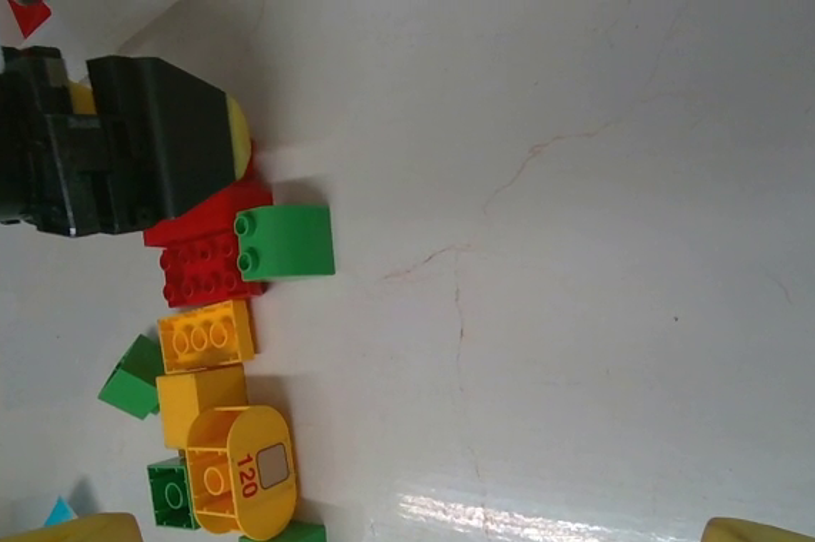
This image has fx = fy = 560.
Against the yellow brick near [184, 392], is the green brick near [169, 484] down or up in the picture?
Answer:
Down.
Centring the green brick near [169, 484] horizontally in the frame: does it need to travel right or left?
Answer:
Right.
